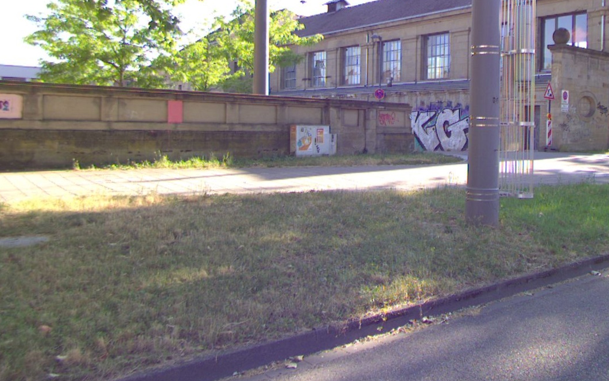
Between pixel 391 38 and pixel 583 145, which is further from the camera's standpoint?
pixel 391 38

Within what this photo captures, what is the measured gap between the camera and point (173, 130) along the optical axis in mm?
14099

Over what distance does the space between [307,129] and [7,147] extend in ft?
23.2

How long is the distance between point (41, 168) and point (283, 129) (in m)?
6.03

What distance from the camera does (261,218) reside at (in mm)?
7503

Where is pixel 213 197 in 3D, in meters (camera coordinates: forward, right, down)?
(9.04, -1.39, 0.09)

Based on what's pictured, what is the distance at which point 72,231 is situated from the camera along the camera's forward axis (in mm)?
6505

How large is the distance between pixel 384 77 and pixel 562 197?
106 feet

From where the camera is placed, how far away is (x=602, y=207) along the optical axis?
814cm

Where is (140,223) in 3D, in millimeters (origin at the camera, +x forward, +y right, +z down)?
(7018, -1910, 361)

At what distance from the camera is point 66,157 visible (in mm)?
12856

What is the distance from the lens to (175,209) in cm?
788

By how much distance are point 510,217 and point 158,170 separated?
7.39 metres

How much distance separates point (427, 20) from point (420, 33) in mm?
1059

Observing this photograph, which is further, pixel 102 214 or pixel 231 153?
pixel 231 153

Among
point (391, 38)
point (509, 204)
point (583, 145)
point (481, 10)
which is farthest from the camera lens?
point (391, 38)

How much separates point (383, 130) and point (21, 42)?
16.1 m

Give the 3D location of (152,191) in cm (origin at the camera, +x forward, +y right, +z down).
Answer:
(882, -224, 0)

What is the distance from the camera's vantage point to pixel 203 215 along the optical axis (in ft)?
24.3

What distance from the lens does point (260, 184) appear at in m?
10.4

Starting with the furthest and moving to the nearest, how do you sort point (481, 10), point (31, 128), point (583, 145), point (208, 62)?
point (208, 62) > point (583, 145) > point (31, 128) > point (481, 10)

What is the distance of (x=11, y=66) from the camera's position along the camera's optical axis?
59.5 m

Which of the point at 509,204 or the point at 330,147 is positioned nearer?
the point at 509,204
